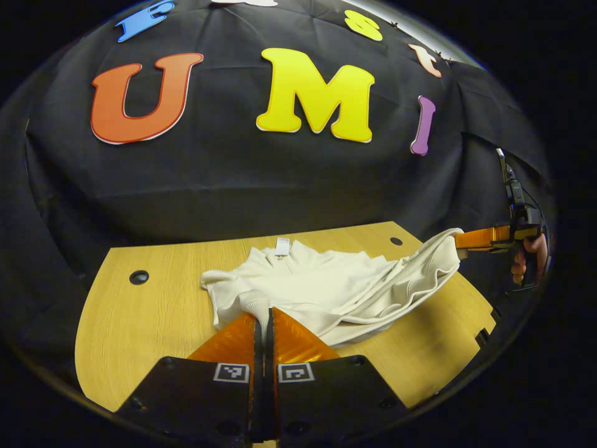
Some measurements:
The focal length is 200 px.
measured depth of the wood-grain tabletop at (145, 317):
0.246 m
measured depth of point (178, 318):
0.273 m
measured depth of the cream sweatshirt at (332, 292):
0.394 m
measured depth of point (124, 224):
0.382 m
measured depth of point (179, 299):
0.313 m
